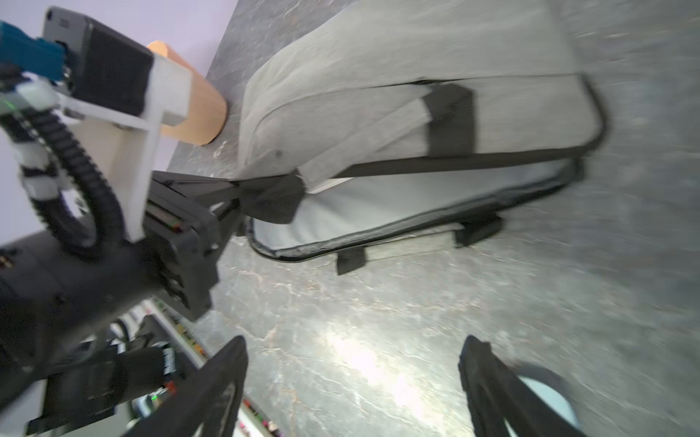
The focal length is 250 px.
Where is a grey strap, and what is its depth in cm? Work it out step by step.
Location: (392, 128)
Edges: (302, 179), (426, 107)
Span in the image = sqrt((426 - 302)**2 + (179 - 107)**2) = 143 px
Physical span ~ 10.2 cm
Distance = focal length * physical span / span in the image = 250 * 10.2 / 143 = 17.8 cm
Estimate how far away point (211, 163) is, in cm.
47.3
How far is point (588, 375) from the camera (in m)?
0.194
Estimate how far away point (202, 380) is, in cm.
7.4
